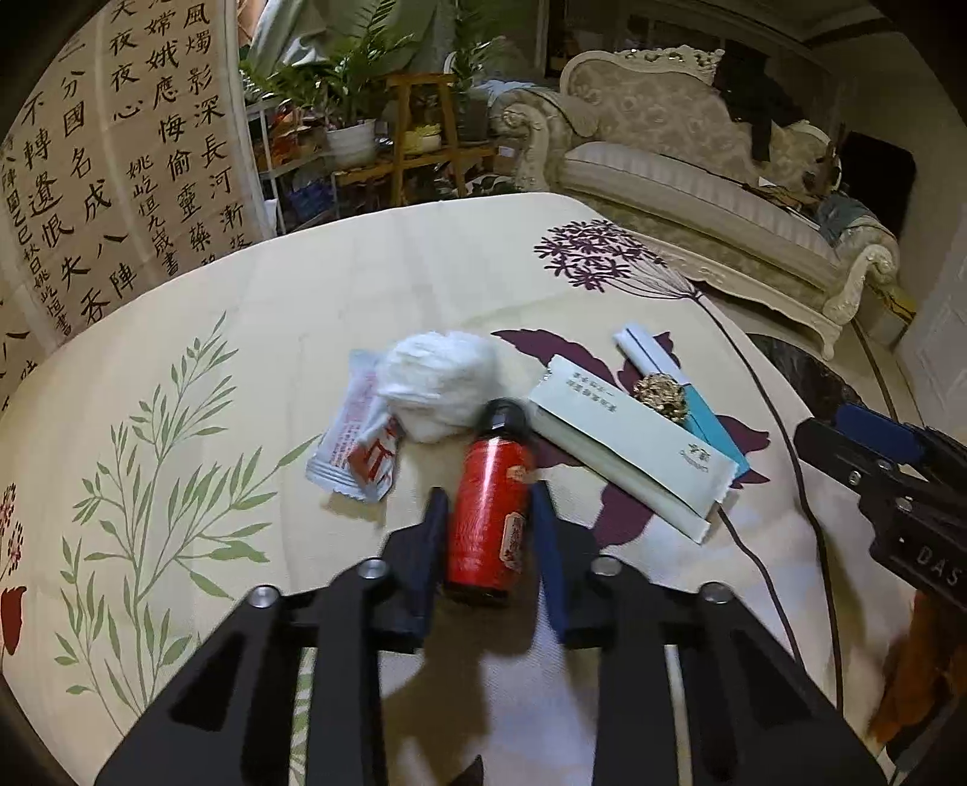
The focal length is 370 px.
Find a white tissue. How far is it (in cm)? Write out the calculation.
Pixel: (434, 380)
Edge pixels: (389, 405), (495, 355)
Apparent span = sqrt((495 - 389)^2 + (405 - 355)^2) = 117 px
Physical span ≈ 4.1 cm
Depth = focal length * physical span / apparent span = 370 * 4.1 / 117 = 13.0 cm
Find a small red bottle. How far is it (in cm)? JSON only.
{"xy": [485, 542], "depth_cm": 10.0}
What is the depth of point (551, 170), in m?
1.283
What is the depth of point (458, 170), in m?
1.034
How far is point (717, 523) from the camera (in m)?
0.123
